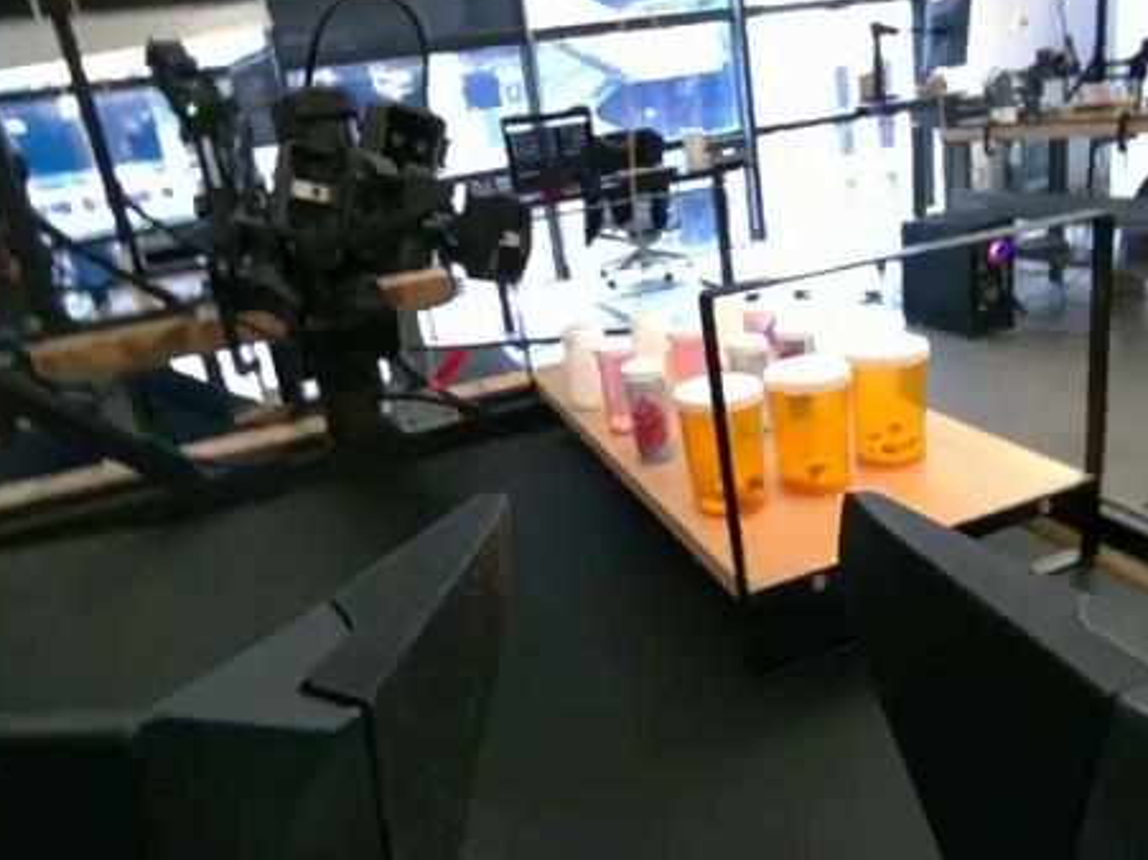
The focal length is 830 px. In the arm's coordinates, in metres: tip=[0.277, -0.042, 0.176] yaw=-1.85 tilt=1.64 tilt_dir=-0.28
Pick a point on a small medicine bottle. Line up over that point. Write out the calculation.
Small medicine bottle: pixel (810, 377)
Spot straight below the gripper: below the picture
Offset right in the picture ≈ 0.078 m
Offset up in the picture ≈ 0.315 m
Picture right, in the arm's axes = (cos(yaw), sin(yaw)) = (cos(-1.85), sin(-1.85)) = (-0.276, -0.961)
Picture up, in the arm's axes = (-sin(yaw), cos(yaw)) = (0.961, -0.276)
Move = offset right × picture right + offset up × picture up = 0.078 × (-0.276, -0.961) + 0.315 × (0.961, -0.276) = (0.281, -0.162) m
Target = tip + move = (0.277, -0.042) + (0.281, -0.162) = (0.558, -0.204) m
Distance to move = √(0.281² + (-0.162)²) = 0.324 m
Lined up before the move (within 0.02 m)? 0.324 ≥ 0.02, so no
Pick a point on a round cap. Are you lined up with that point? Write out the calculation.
Round cap: pixel (640, 367)
Spot straight below the gripper: below the picture
Offset right in the picture ≈ -0.010 m
Offset up in the picture ≈ 0.431 m
Picture right, in the arm's axes = (cos(yaw), sin(yaw)) = (cos(-1.85), sin(-1.85)) = (-0.276, -0.961)
Picture up, in the arm's axes = (-sin(yaw), cos(yaw)) = (0.961, -0.276)
Move = offset right × picture right + offset up × picture up = -0.010 × (-0.276, -0.961) + 0.431 × (0.961, -0.276) = (0.417, -0.109) m
Target = tip + move = (0.277, -0.042) + (0.417, -0.109) = (0.694, -0.151) m
Distance to move = √(0.417² + (-0.109)²) = 0.431 m
Lined up (within 0.02 m)? 0.431 ≥ 0.02, so no
